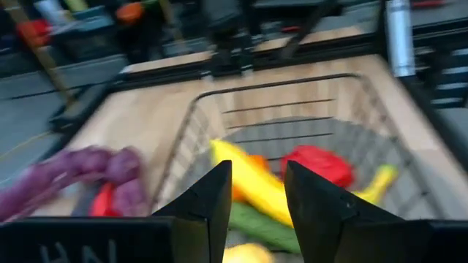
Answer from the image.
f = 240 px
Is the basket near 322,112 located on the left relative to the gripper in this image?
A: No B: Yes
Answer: A
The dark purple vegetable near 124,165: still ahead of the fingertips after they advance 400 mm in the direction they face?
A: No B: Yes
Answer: A
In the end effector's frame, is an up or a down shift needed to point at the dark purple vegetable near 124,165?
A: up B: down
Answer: B
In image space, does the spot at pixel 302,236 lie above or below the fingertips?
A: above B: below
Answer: B
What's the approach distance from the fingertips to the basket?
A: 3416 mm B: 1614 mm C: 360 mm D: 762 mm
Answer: C
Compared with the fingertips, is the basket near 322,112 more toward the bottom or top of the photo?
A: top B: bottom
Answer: A
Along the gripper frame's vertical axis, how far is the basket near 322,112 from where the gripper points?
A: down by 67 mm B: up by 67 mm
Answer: A
